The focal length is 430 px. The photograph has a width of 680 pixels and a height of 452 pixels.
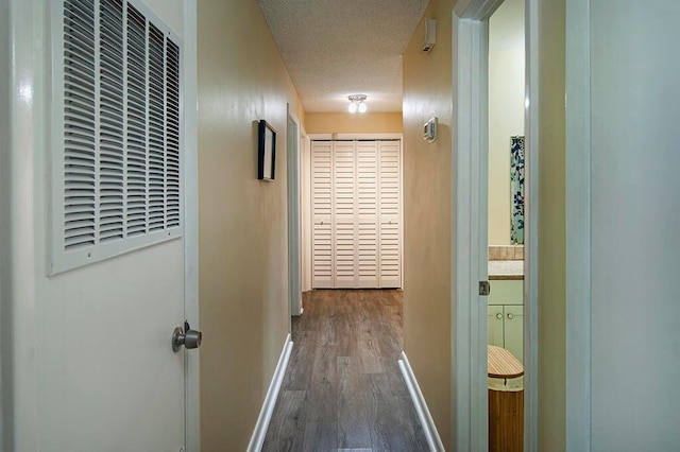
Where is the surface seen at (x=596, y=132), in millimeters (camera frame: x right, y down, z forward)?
(497, -182, 831)

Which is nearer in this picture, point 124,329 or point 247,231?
point 124,329

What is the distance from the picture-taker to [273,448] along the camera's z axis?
7.39ft

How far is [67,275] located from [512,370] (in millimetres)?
1929

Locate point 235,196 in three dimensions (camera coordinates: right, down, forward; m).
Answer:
(-0.44, -0.12, 1.82)

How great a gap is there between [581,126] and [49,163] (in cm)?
93

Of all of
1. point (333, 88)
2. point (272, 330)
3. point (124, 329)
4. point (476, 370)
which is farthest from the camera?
point (333, 88)

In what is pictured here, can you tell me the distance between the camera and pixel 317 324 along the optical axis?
444 centimetres

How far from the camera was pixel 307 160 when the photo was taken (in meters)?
5.75

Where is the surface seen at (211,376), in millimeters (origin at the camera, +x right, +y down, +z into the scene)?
(-438, 514, 1467)

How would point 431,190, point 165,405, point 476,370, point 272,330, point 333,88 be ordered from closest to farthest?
1. point 165,405
2. point 476,370
3. point 431,190
4. point 272,330
5. point 333,88

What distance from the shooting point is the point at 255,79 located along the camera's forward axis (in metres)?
2.26

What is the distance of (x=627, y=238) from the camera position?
75 centimetres

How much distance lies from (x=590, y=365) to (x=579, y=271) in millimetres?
187

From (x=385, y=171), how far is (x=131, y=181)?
5149 millimetres

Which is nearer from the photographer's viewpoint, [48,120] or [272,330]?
[48,120]

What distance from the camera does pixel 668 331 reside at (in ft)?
2.17

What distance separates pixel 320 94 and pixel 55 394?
4.27m

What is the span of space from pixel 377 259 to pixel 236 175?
4.23m

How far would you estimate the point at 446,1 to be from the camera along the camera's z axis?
1.92 metres

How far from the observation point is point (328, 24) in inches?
104

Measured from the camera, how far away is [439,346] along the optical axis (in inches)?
84.1

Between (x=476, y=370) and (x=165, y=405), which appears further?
(x=476, y=370)
